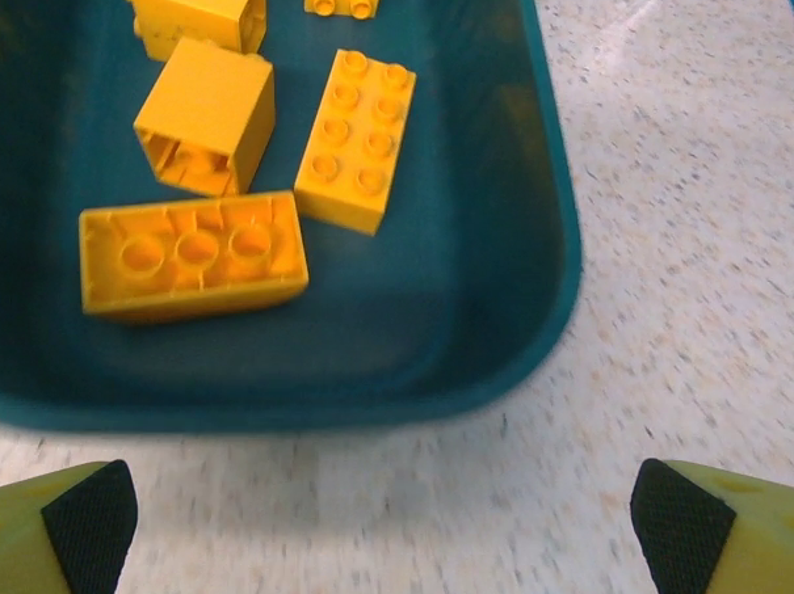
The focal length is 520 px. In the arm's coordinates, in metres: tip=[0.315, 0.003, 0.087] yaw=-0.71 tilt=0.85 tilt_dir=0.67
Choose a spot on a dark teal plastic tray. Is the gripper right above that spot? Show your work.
Dark teal plastic tray: pixel (419, 319)
Going straight down, the gripper lands at: (333, 492)
Offset right in the image ≈ 0.028 m
Offset up in the image ≈ 0.057 m
Image right, in the arm's axes = (cos(yaw), sin(yaw)) = (cos(-0.71), sin(-0.71)) = (0.758, -0.652)
Image up, in the arm's axes = (-sin(yaw), cos(yaw)) = (0.652, 0.758)
Move = offset right * image right + offset up * image up = 0.028 * (0.758, -0.652) + 0.057 * (0.652, 0.758) = (0.058, 0.025) m
Goal = tip + move = (0.315, 0.003) + (0.058, 0.025) = (0.373, 0.028) m
Length of the move = sqrt(0.058^2 + 0.025^2) = 0.063 m
Lined up (within 0.02 m)? 0.063 >= 0.02, so no
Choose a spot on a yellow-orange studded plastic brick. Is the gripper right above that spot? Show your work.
Yellow-orange studded plastic brick: pixel (345, 175)
Going straight down, the gripper lands at: (333, 492)
Offset right in the image ≈ -0.002 m
Offset up in the image ≈ 0.102 m
Image right, in the arm's axes = (cos(yaw), sin(yaw)) = (cos(-0.71), sin(-0.71)) = (0.758, -0.652)
Image up, in the arm's axes = (-sin(yaw), cos(yaw)) = (0.652, 0.758)
Move = offset right * image right + offset up * image up = -0.002 * (0.758, -0.652) + 0.102 * (0.652, 0.758) = (0.065, 0.079) m
Goal = tip + move = (0.315, 0.003) + (0.065, 0.079) = (0.380, 0.082) m
Length of the move = sqrt(0.065^2 + 0.079^2) = 0.102 m
Lined up (within 0.02 m)? 0.102 >= 0.02, so no
